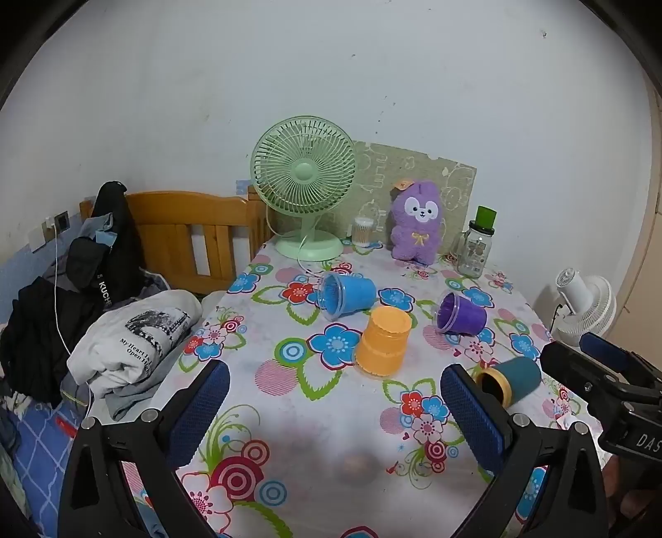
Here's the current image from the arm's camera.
Would you say the green desk fan @ (303, 187) or the cotton-swab jar @ (362, 232) is farther from the camera? Answer: the cotton-swab jar
Any idea how far the cotton-swab jar @ (362, 232) is from the blue cup @ (347, 296)? Answer: 335 millimeters
Work out how far the spot at (418, 399) is from the camera's viewpoint. Answer: 293 millimeters
What's the range from the camera to the purple plush toy @ (416, 225)? Answer: 598 millimeters
Please tell me the depth of the blue cup @ (347, 296) as seen from the camera. Answer: 390 millimeters
Along the optical axis, what's the offset from the floral tablecloth @ (290, 397) to the purple cup @ (461, 313)? Answer: 86 millimeters
Quick one: the orange cup @ (383, 341) or the green lid @ (486, 217), which is farther out from the camera? Answer: the green lid
